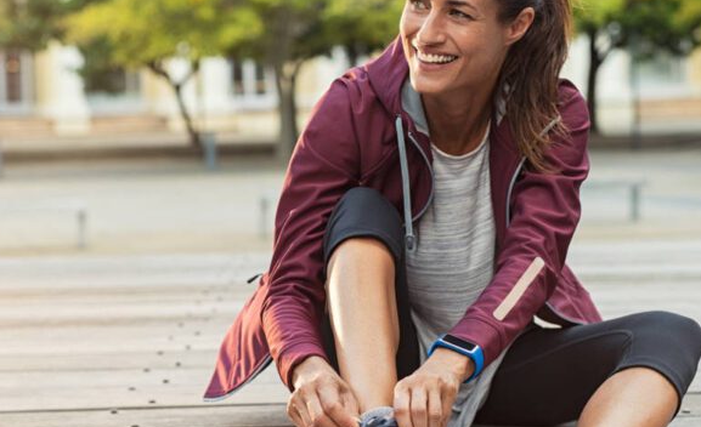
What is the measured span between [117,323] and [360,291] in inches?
104

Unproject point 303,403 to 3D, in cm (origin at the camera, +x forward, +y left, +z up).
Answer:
(298, 10, -39)

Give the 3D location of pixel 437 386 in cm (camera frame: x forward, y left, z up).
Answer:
(291, -18, -35)

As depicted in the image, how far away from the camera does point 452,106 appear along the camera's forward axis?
3334 mm

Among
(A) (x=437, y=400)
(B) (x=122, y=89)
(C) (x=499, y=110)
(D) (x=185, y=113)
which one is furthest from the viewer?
(B) (x=122, y=89)

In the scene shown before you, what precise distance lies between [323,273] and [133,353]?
1724 millimetres

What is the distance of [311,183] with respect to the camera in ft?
11.1

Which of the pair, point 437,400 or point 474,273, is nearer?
point 437,400

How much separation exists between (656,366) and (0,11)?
26523 mm

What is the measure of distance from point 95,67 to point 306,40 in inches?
395

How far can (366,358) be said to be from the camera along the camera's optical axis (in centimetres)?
303

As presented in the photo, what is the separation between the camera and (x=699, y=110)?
47.0 metres

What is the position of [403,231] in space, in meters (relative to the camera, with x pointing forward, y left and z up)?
(3.37, -0.13, -0.04)

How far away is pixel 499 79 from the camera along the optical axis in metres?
3.45

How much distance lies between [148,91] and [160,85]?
107cm

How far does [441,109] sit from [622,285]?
11.0ft

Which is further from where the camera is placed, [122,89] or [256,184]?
[122,89]

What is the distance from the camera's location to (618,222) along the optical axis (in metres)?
14.2

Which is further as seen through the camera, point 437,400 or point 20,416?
point 20,416

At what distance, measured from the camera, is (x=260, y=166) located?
2693 cm

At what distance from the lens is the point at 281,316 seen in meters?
3.23

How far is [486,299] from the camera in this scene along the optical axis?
3.17 metres

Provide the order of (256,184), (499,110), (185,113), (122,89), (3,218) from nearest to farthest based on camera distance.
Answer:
(499,110) → (3,218) → (256,184) → (185,113) → (122,89)
